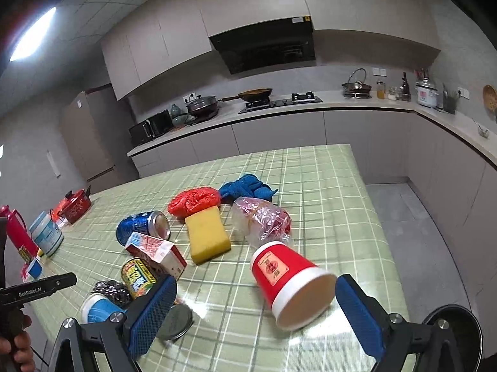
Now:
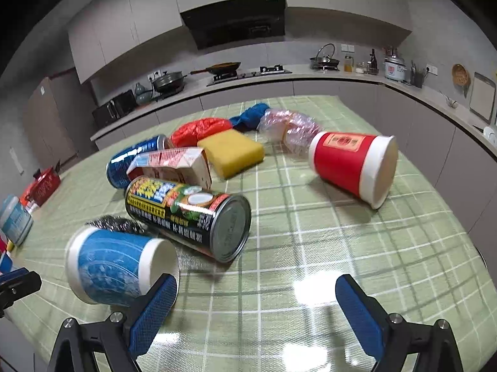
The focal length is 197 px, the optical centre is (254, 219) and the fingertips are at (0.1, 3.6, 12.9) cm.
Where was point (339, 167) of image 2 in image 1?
[264, 288]
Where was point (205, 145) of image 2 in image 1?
[189, 224]
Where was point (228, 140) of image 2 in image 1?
[208, 222]
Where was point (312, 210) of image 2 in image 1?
[243, 315]
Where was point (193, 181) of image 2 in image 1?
[165, 271]
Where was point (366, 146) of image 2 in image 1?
[282, 283]
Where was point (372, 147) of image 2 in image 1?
[288, 284]
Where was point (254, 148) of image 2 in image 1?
[222, 240]
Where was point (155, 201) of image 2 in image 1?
[133, 289]
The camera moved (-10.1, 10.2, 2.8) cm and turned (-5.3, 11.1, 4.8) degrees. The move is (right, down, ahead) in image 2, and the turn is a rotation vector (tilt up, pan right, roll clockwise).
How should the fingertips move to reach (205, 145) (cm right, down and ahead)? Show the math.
In image 1: (189, 224)
Lens distortion: too large to triangulate
Estimated depth: about 26.9 cm
Right of the camera: about -7.3 cm
Down from the camera: about -11.0 cm
Offset = (right, down, depth) - fingertips = (-7.3, -11.0, 26.9) - (0.1, 3.6, 12.9) = (-7.4, -14.6, 14.0) cm
Would closing now pinch that exact spot? no
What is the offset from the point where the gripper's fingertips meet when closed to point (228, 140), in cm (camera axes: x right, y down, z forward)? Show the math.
In image 1: (208, 222)
Lens distortion: too large to triangulate
Estimated depth: about 26.6 cm
Right of the camera: about -3.7 cm
Down from the camera: about -11.5 cm
Offset = (right, down, depth) - fingertips = (-3.7, -11.5, 26.6) - (0.1, 3.6, 12.9) = (-3.8, -15.1, 13.7) cm
Would closing now pinch that exact spot? no
